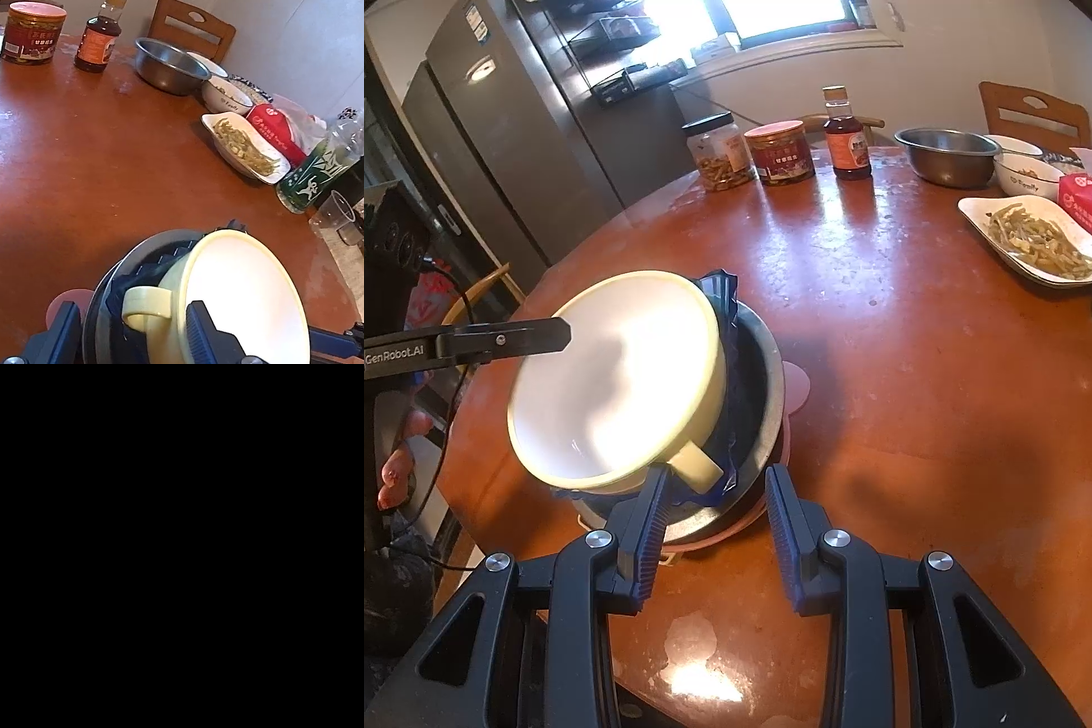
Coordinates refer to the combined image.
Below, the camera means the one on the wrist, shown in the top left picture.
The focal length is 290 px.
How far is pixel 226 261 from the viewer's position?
161mm

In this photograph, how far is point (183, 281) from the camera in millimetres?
122

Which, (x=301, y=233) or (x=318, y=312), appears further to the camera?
(x=301, y=233)

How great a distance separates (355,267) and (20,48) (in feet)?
2.401

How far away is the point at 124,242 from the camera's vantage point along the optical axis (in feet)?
0.862

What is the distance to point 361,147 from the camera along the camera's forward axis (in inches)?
15.61

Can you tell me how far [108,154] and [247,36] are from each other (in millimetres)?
1174

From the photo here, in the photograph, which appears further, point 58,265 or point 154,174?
point 154,174

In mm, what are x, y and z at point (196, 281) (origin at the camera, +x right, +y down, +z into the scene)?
(8, 50, 142)

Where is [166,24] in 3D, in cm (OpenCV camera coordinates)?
(-3.9, -68.4, 111.8)

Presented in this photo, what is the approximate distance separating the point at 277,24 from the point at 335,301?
3.723ft

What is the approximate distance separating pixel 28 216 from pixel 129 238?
98 millimetres

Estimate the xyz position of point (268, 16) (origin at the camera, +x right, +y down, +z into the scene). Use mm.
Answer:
(414, -758, 1113)

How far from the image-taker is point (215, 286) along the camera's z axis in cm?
15.3

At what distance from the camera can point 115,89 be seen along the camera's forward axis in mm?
471

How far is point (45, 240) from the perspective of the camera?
0.723 feet

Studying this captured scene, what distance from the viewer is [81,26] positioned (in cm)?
114.6

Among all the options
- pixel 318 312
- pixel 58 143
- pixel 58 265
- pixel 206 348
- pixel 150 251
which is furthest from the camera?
pixel 318 312

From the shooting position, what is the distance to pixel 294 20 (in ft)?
3.339

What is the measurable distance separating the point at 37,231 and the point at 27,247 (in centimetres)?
1.8

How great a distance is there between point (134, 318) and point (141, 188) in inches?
8.54

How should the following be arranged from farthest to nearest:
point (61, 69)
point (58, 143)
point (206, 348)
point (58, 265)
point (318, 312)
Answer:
point (61, 69) > point (318, 312) > point (58, 143) > point (58, 265) > point (206, 348)
